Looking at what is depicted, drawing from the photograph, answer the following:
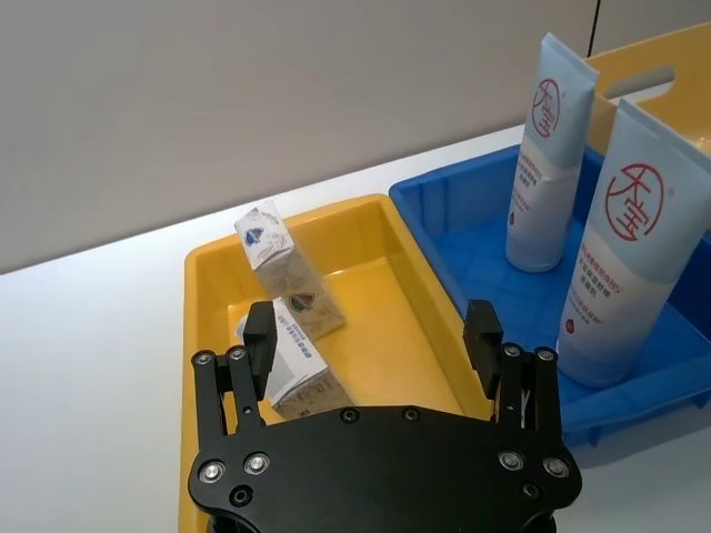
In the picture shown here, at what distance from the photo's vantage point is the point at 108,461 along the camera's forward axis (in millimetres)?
329

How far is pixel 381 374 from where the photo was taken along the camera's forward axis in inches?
13.28

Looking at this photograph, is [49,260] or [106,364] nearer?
[106,364]

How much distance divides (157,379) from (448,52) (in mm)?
445

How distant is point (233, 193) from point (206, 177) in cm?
4.0

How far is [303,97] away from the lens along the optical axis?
1.512 feet

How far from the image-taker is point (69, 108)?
392mm

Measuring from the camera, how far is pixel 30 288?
475 mm

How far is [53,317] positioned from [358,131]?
381 mm

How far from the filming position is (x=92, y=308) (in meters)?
0.445

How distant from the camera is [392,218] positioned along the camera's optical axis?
36.1 centimetres

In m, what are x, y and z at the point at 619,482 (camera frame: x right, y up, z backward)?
(0.160, -0.131, -0.262)

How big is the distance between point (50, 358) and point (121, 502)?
0.585ft

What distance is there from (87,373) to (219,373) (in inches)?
12.49

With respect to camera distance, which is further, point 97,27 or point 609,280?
point 97,27

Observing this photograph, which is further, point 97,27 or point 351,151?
point 351,151

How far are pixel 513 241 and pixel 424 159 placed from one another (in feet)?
0.657

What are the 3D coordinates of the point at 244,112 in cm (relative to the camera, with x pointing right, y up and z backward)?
(-11.4, 16.0, -45.1)

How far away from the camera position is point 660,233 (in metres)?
0.203

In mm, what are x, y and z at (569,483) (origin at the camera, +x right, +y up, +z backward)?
(49, -50, -99)

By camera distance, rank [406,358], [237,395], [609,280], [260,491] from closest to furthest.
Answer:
[260,491]
[237,395]
[609,280]
[406,358]

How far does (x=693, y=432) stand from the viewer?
0.275 meters

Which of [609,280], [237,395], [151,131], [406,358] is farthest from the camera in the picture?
[151,131]
